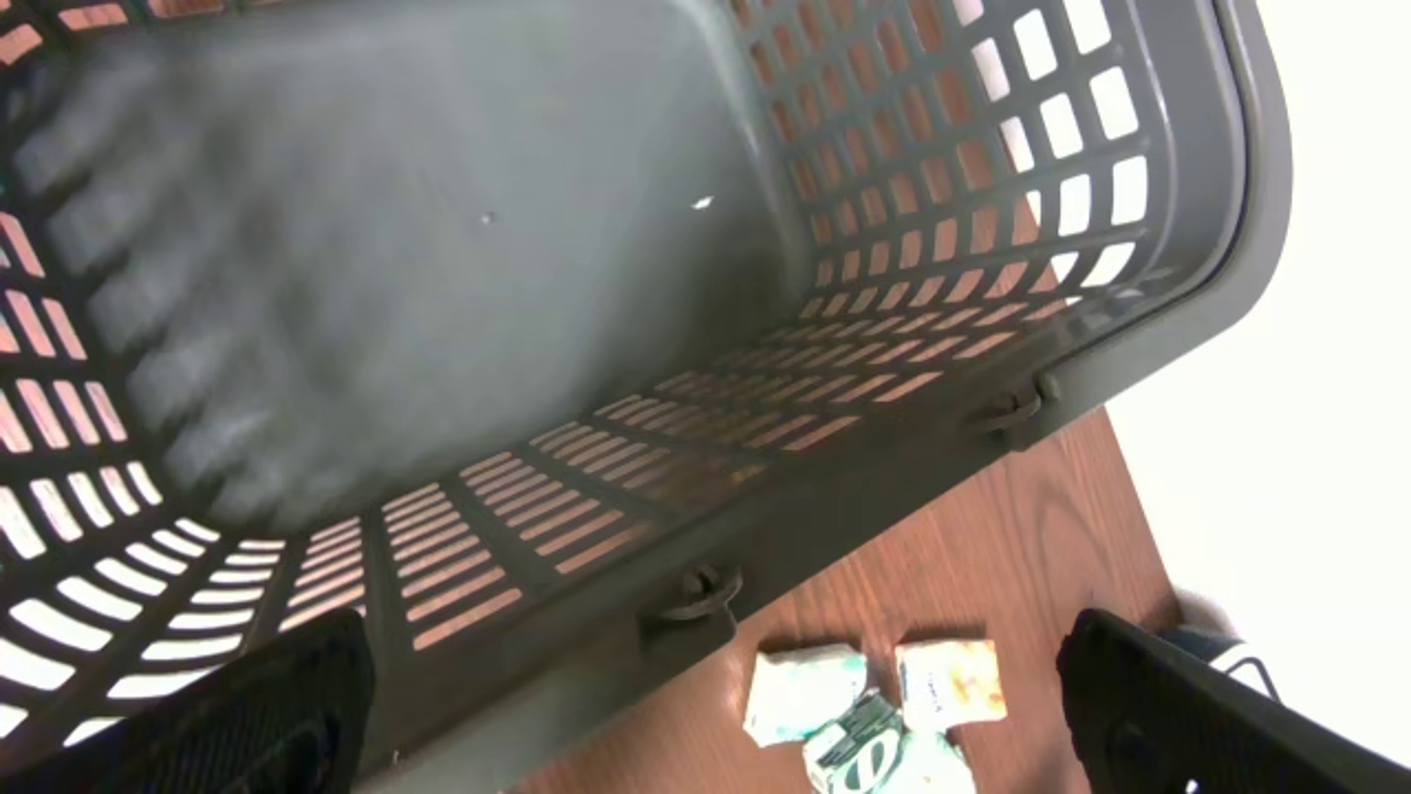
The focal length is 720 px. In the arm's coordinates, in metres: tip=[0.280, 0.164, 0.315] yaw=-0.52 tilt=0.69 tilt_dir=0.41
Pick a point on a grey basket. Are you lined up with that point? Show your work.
Grey basket: pixel (536, 301)
Spot straight below the gripper: (568, 575)
Offset right in the image ≈ 0.044 m, after correcting for the viewing angle (in raw pixels, the point is left of the landing spot)
Offset up in the image ≈ 0.110 m
Image right, in the arm's axes = (cos(yaw), sin(yaw)) = (cos(-0.52), sin(-0.52)) = (0.868, -0.497)
Image up, in the arm's axes = (-sin(yaw), cos(yaw)) = (0.497, 0.868)
Move = offset right × image right + offset up × image up = 0.044 × (0.868, -0.497) + 0.110 × (0.497, 0.868) = (0.093, 0.074) m
Goal = tip + move = (0.280, 0.164) + (0.093, 0.074) = (0.373, 0.238) m
Distance to move = √(0.093² + 0.074²) = 0.119 m
Lined up (within 0.02 m)? 0.119 ≥ 0.02, so no
